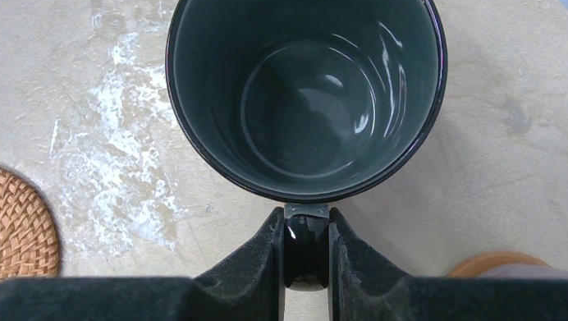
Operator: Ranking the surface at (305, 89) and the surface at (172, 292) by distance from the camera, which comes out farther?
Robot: the surface at (305, 89)
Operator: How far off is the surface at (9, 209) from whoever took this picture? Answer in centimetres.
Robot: 20.9 cm
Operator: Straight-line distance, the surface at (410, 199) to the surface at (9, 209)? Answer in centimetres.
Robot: 22.7 cm
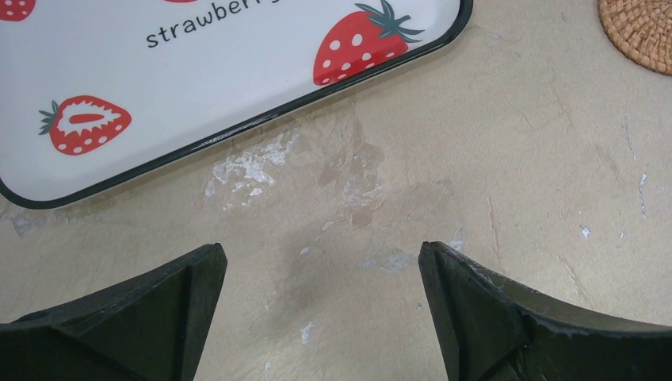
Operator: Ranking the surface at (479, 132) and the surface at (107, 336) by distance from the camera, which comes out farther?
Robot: the surface at (479, 132)
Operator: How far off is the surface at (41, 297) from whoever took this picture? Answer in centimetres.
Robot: 22.9 cm
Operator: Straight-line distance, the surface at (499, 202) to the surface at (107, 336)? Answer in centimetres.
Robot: 21.9 cm
